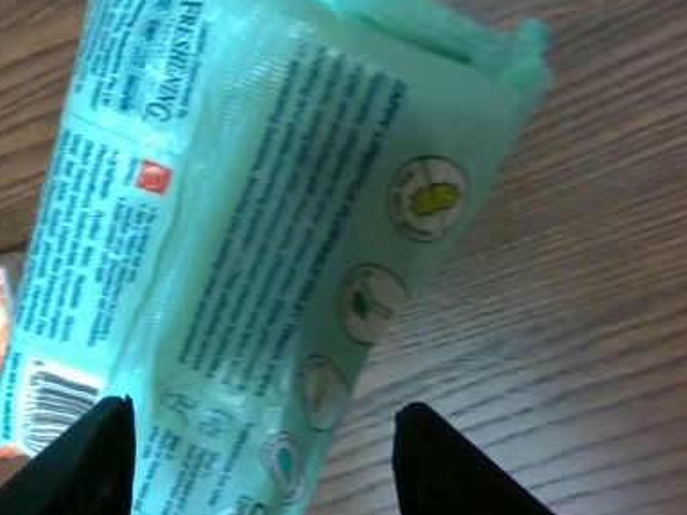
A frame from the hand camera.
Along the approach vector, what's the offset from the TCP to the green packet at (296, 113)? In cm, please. To be level with the green packet at (296, 113), the gripper must still advance 1.6 cm.
